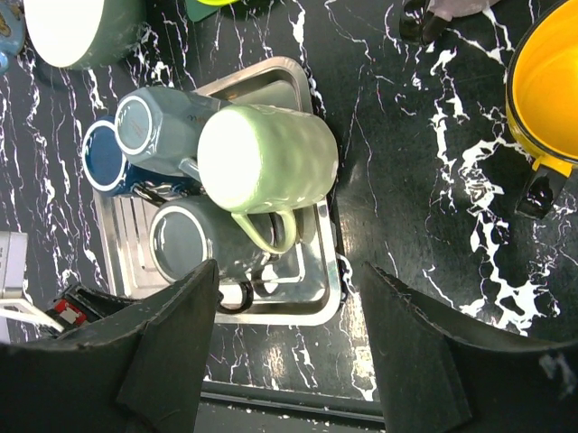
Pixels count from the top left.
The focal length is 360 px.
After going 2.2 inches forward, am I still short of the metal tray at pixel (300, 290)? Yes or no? Yes.
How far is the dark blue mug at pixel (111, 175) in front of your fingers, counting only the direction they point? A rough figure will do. Around 18 centimetres.
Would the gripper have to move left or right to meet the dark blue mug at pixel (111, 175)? Left.
